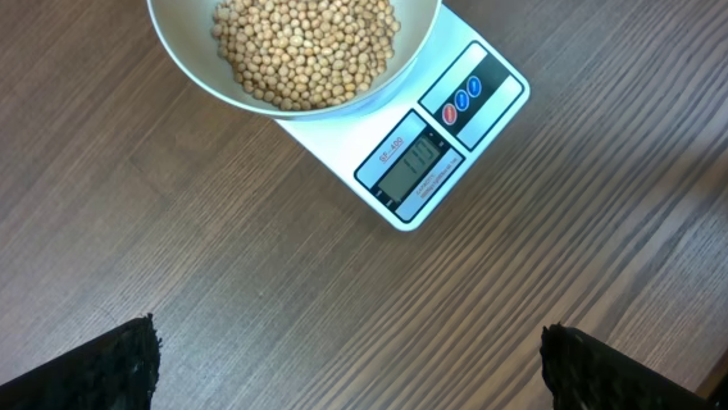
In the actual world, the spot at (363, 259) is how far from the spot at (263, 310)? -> Approximately 84 millimetres.
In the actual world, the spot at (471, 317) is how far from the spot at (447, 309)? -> Approximately 18 millimetres.
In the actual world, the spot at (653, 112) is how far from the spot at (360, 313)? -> Approximately 281 millimetres.
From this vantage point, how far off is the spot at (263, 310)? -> Maybe 313 millimetres.
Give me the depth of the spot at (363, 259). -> 317 millimetres.
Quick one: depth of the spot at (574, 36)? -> Approximately 335 millimetres.
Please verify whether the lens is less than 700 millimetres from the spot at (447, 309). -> Yes
